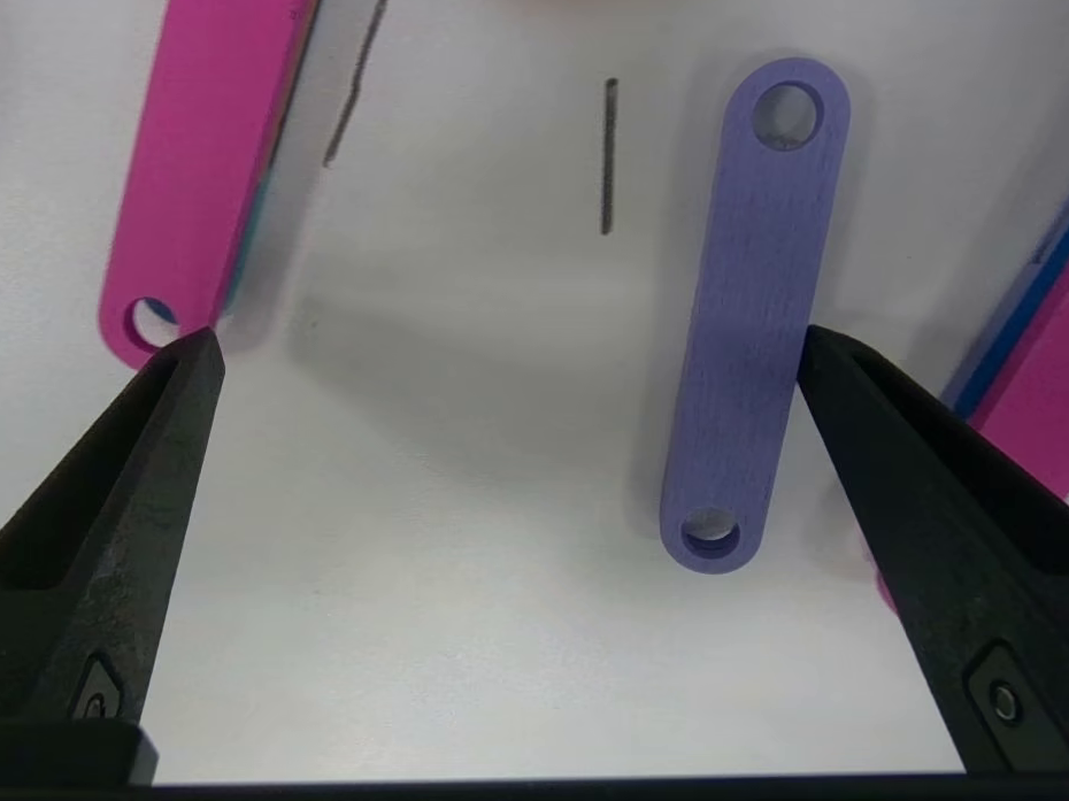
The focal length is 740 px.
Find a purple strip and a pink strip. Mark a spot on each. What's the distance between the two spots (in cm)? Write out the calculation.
Purple strip: at (754, 318), depth ≈ 12.4 cm
Pink strip: at (214, 156), depth ≈ 11.9 cm
Offset across the image ≈ 9.3 cm
Depth offset = 12.4 − 11.9 = 0.5 cm
Distance = √(offset across the image² + depth offset²) = √(9.3² + 0.5²) = 9.3 cm
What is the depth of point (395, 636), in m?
0.154
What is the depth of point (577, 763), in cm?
16.1
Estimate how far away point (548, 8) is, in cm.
11.8
